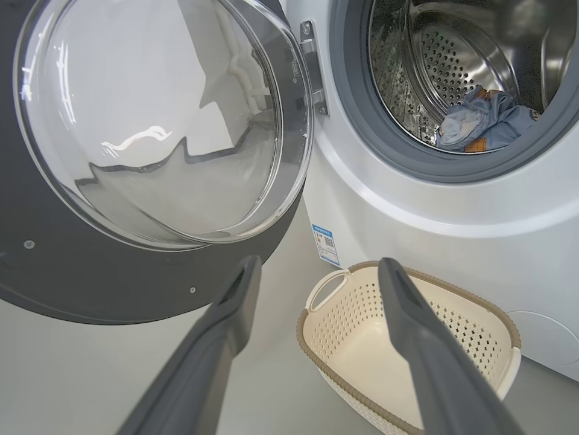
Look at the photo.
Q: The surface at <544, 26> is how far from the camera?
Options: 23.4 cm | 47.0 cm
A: 47.0 cm
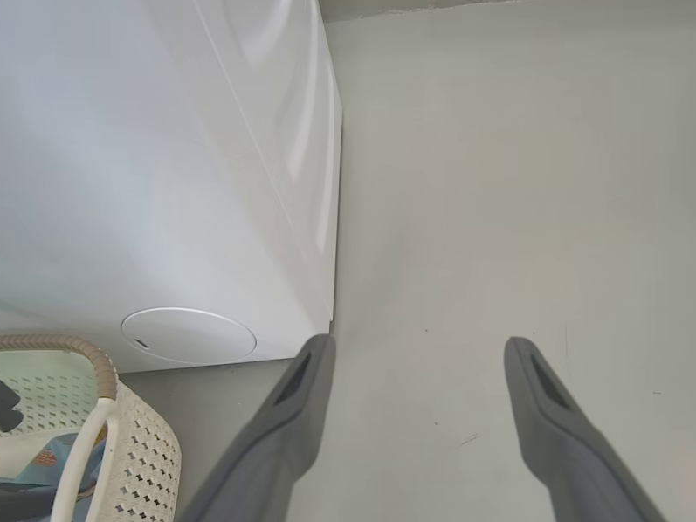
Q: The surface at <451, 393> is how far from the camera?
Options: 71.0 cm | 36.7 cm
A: 36.7 cm
